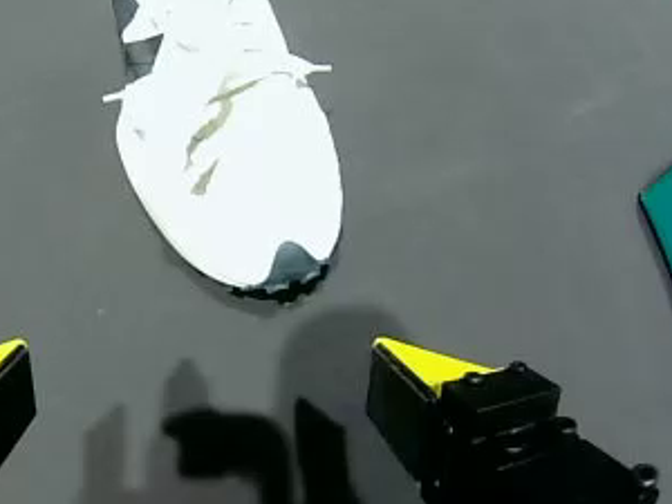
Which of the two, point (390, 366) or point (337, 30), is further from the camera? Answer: point (337, 30)
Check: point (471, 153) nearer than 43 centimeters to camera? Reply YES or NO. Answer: YES
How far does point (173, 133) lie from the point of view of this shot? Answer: 19.3 centimeters
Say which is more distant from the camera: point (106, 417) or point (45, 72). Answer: point (45, 72)
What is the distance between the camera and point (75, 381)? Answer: 21.5 centimeters
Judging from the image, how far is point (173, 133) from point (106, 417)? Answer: 14.8 centimeters
